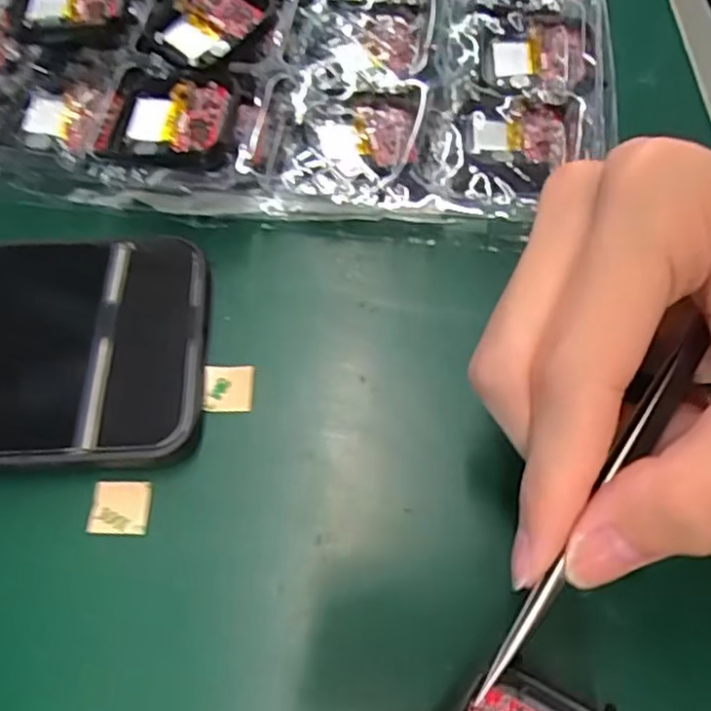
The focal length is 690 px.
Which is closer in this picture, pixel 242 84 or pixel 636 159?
pixel 636 159

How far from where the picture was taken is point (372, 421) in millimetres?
215

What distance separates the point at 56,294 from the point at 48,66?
0.095 meters

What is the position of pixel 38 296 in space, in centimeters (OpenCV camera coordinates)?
(-10.2, -1.9, 22.3)

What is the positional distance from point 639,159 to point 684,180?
0.011m

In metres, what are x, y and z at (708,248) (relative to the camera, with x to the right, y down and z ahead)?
(0.076, -0.023, 0.149)

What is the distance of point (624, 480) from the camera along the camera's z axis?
0.485 ft

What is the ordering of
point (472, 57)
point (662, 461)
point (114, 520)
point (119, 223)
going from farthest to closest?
point (472, 57) → point (119, 223) → point (114, 520) → point (662, 461)

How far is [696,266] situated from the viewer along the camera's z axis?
0.487ft

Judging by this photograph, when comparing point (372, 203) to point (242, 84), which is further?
point (242, 84)

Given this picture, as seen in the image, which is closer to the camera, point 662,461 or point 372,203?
point 662,461

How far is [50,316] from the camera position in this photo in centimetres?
22.1

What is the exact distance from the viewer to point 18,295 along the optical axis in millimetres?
224

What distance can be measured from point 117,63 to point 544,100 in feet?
0.503

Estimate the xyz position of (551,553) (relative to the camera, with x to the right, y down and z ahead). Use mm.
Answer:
(44, 44, 156)

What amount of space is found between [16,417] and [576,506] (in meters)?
0.159

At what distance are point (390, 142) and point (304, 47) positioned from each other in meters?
0.055

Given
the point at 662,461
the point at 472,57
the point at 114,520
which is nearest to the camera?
the point at 662,461

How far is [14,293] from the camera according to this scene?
225 mm

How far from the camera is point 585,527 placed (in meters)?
0.152

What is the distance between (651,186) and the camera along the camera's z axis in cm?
15.1

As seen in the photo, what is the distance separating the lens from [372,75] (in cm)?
25.5

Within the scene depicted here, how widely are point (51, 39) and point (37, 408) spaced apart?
0.463 feet
